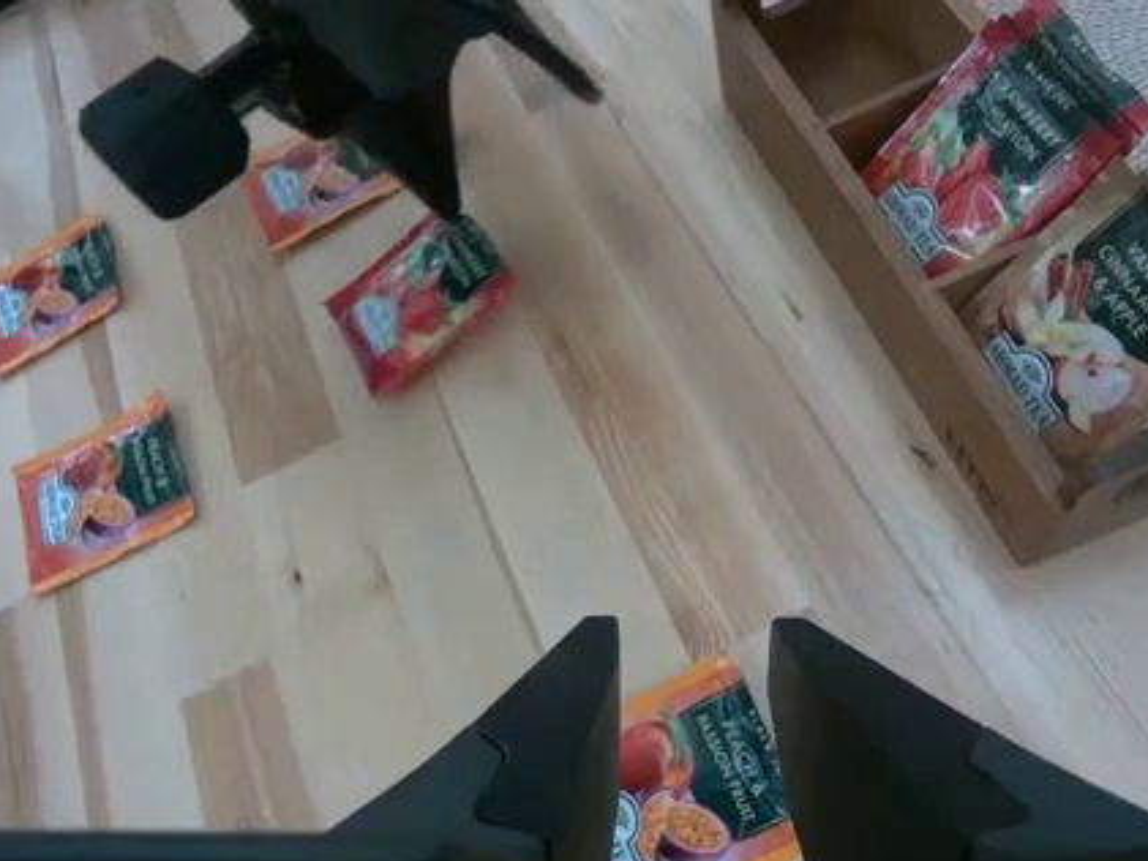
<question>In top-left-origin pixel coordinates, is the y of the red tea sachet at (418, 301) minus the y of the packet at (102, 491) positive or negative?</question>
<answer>negative</answer>
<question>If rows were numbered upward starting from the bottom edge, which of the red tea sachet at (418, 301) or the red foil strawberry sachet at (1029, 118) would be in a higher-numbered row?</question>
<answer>the red foil strawberry sachet</answer>
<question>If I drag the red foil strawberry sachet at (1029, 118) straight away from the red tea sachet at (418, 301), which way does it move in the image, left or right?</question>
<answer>right</answer>
